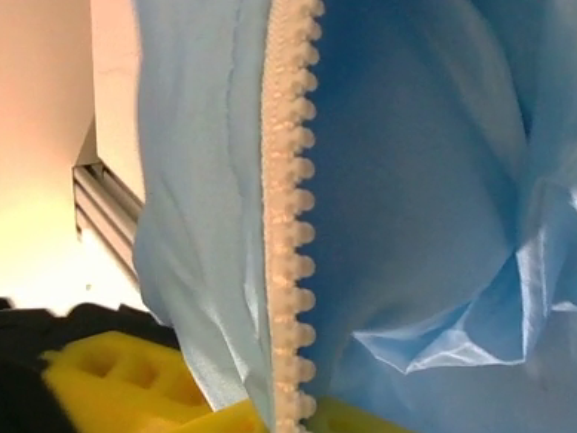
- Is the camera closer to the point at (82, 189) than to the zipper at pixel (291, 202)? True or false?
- False.
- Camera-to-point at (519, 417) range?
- 7.7 in.
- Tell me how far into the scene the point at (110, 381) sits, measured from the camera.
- 5.4 in.
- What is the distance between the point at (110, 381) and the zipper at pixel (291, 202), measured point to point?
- 3.7 in.
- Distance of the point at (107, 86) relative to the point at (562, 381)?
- 16.7 in.
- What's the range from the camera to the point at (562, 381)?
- 7.2 in.
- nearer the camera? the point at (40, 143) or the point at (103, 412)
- The point at (103, 412).
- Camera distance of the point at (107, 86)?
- 19.4 in.
